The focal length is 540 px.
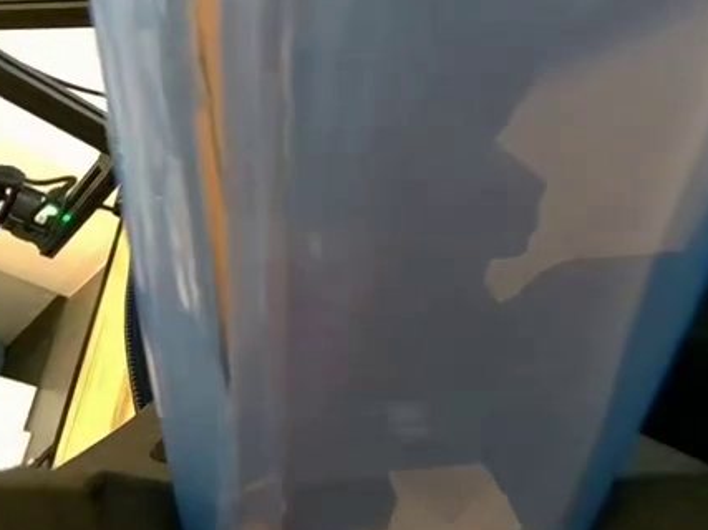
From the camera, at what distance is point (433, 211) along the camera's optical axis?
0.055 metres

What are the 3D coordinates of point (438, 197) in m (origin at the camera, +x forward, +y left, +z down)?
(0.054, -0.008, -0.007)

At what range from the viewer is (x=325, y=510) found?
0.061 metres

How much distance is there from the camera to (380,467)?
0.201 ft

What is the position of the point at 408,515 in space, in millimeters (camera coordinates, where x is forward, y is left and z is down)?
(63, -6, 29)

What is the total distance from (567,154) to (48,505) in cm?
5.3

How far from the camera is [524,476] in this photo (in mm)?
65

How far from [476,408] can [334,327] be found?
1.8cm

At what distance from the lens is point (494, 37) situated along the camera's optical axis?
5.1 cm

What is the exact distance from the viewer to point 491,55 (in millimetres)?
51

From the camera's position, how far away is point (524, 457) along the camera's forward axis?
0.064m

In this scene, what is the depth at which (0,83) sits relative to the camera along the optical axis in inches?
18.43

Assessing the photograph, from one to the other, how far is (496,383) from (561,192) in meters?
0.021

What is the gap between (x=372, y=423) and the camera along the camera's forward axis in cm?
6.0

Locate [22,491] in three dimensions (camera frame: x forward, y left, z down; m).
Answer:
(0.032, 0.021, 0.015)

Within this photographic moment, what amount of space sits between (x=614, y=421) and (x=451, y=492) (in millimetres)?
21

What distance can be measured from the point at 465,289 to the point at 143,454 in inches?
1.57
